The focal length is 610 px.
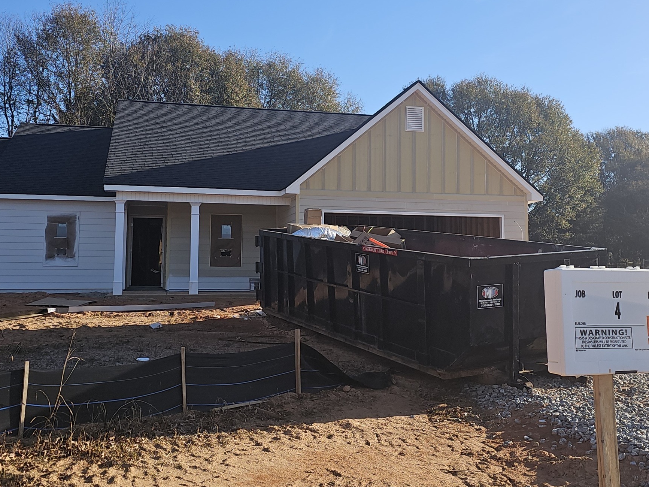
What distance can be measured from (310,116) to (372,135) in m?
6.72

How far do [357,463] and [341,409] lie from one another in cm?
151

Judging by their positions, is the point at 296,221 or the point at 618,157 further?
the point at 618,157

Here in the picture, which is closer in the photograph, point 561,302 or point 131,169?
point 561,302

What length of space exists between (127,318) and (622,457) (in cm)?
975

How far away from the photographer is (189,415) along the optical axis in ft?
20.7

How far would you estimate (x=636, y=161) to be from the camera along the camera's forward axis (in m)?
45.0

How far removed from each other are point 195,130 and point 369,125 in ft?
21.8

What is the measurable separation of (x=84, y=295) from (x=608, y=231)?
33.9 m

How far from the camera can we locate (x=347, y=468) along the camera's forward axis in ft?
16.9

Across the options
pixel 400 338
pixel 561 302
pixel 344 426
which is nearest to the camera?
pixel 561 302

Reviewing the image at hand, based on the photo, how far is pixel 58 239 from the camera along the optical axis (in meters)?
17.0

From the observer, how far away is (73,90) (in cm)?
3579

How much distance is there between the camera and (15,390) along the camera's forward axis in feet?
18.6

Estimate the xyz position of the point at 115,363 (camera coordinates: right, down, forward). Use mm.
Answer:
(-2772, 1582, 8252)

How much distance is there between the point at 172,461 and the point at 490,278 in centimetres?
378

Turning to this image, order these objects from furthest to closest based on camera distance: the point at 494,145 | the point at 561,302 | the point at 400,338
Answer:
the point at 494,145 → the point at 400,338 → the point at 561,302

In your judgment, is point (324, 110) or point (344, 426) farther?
point (324, 110)

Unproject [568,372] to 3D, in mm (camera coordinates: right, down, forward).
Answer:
(1150, 605, 2880)

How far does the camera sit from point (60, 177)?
1765cm

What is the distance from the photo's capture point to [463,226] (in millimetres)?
15848

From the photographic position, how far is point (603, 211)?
131ft

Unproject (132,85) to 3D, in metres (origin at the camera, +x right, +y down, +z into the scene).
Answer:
(-11.40, -9.41, 35.96)
